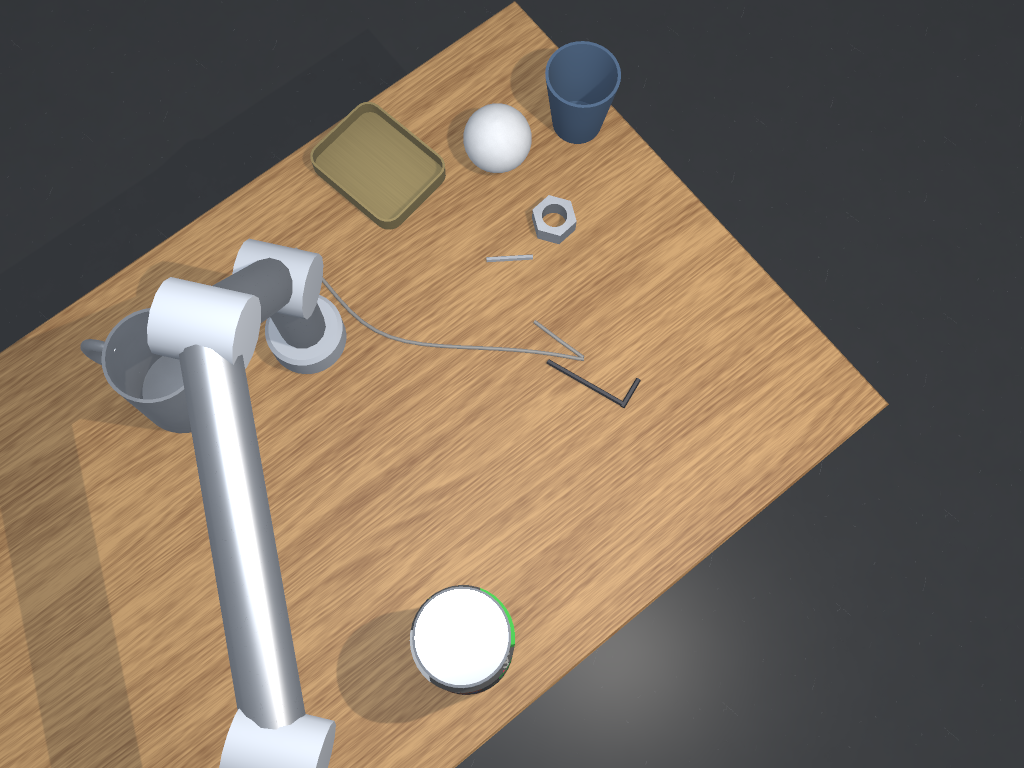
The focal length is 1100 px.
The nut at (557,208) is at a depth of 108cm.
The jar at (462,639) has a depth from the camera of 83cm.
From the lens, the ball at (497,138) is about 104cm away.
